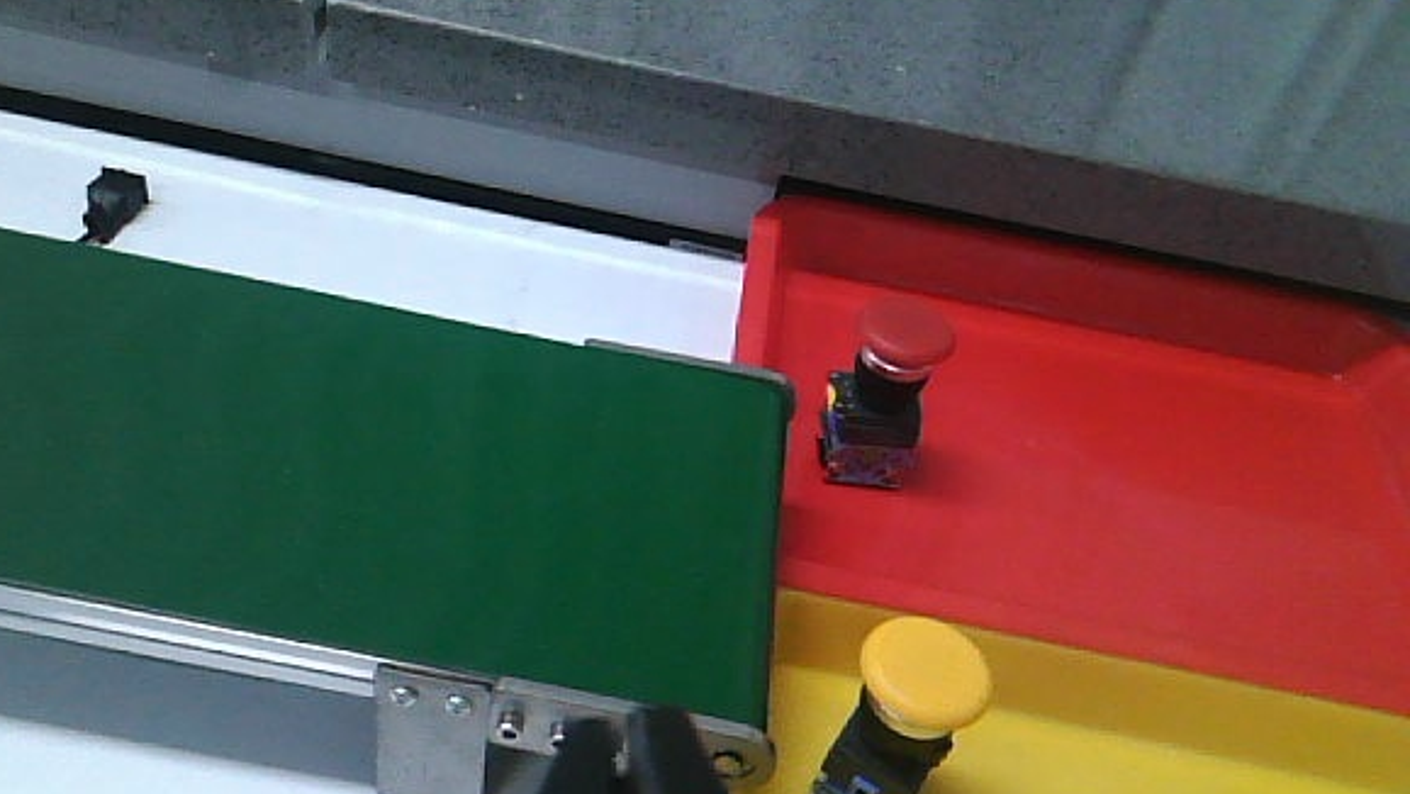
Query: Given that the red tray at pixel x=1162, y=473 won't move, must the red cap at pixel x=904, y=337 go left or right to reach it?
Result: Right
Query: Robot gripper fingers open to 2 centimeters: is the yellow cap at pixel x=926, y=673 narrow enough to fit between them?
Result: No
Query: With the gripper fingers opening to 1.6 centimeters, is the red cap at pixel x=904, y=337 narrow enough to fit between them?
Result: No
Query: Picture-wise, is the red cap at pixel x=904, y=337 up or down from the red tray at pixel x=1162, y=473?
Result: Up
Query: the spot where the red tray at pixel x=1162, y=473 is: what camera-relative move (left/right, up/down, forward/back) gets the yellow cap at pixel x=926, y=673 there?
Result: 15.1 centimeters to the right, 5.8 centimeters up, 18.9 centimeters forward
